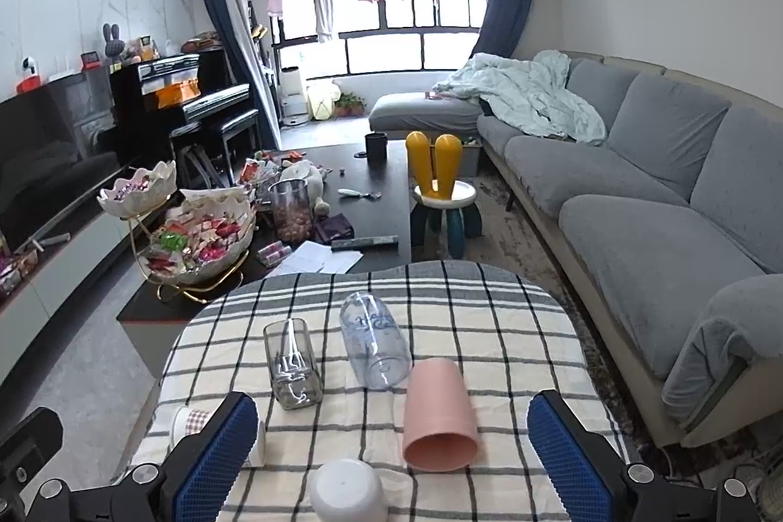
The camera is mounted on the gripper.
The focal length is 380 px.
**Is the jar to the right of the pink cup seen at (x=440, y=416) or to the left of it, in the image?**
left

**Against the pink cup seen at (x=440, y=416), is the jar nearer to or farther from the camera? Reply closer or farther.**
farther

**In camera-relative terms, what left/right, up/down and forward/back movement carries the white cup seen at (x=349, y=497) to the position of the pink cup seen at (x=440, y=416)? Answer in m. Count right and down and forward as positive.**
(+0.079, -0.056, +0.054)

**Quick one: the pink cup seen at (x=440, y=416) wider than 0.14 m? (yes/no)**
no

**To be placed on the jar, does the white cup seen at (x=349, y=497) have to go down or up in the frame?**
up

